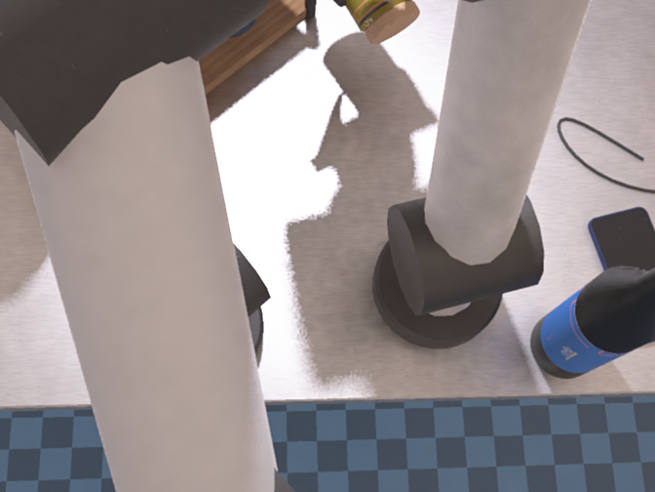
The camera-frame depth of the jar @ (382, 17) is 90.0 cm.
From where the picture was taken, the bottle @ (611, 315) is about 75.8 cm away.
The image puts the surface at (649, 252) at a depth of 99.2 cm.
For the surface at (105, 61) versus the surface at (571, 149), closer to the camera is the surface at (105, 61).
